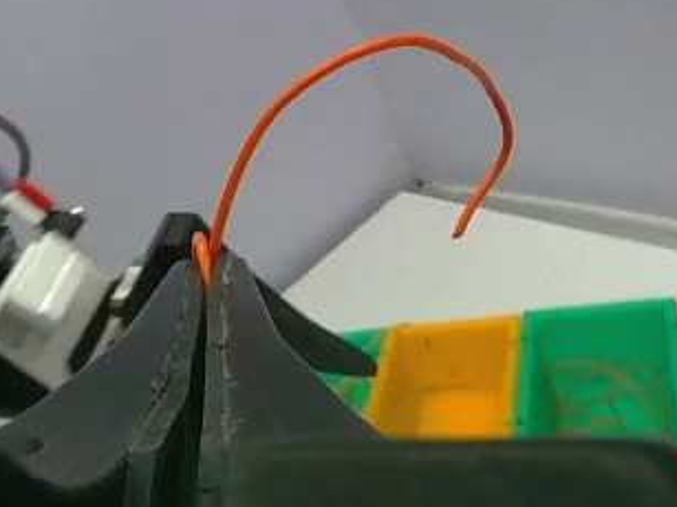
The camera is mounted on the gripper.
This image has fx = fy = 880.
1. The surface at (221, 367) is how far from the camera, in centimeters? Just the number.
9.6
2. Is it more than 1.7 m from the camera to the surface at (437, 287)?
no
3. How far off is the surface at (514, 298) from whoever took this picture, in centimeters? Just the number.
89.9
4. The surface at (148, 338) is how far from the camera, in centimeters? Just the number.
10.5
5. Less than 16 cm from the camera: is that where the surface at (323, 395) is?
yes
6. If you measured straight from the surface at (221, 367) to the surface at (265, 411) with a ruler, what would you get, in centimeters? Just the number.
1.4
